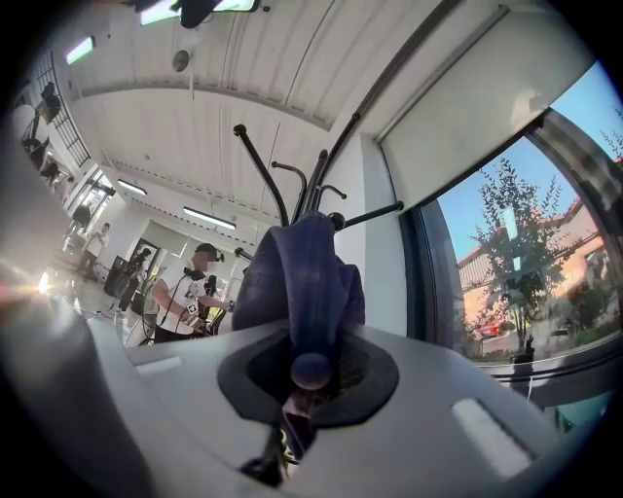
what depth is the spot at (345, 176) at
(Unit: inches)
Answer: Close to 34.5 in.
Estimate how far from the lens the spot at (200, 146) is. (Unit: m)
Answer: About 1.440 m from the camera.
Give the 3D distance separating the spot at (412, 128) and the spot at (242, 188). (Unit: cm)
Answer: approx 226.4 cm
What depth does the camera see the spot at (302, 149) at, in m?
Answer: About 1.422 m.
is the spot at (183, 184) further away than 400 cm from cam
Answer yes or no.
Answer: no
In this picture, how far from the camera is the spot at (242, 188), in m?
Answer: Somewhere near 2.103 m.
